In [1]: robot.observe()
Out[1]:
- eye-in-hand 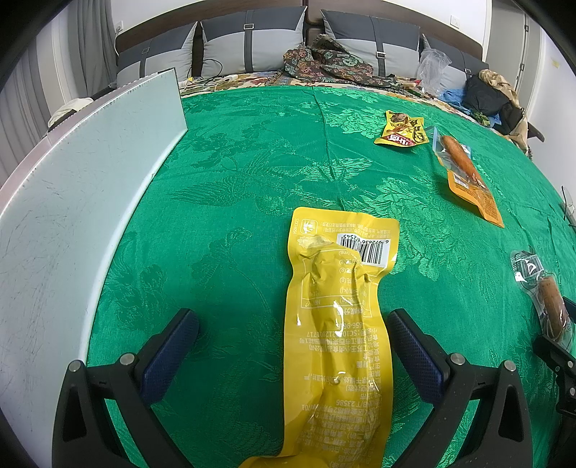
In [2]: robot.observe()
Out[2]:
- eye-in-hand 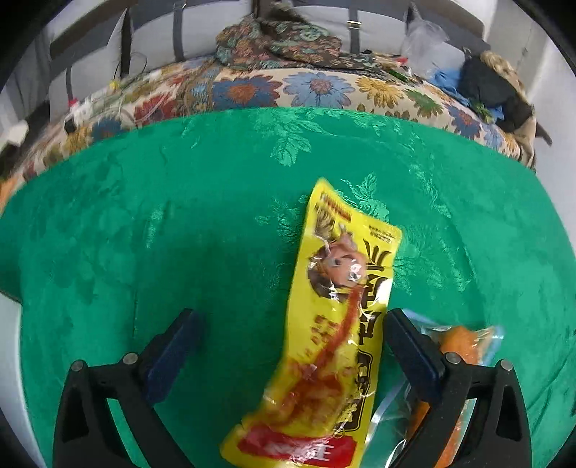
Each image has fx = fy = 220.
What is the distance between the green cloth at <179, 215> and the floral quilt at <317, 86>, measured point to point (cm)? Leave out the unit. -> 47
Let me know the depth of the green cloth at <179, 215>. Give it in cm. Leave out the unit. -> 14
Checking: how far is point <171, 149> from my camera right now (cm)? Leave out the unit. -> 17
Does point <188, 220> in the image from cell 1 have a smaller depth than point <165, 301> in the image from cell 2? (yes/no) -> no
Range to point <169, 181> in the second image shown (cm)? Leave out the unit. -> 15
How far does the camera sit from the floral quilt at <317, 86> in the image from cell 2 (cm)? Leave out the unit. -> 42
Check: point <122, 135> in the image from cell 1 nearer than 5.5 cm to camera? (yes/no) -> no
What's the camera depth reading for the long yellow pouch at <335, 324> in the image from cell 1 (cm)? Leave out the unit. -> 9
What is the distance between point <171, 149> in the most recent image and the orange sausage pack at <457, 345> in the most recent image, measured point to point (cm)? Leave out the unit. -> 26
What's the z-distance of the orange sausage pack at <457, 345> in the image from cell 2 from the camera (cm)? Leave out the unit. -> 9
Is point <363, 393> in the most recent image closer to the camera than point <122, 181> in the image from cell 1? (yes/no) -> yes
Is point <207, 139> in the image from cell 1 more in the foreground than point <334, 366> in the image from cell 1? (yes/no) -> no
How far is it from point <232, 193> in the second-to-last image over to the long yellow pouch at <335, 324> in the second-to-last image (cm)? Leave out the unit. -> 13
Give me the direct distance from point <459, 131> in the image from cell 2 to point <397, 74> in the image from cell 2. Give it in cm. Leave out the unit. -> 28
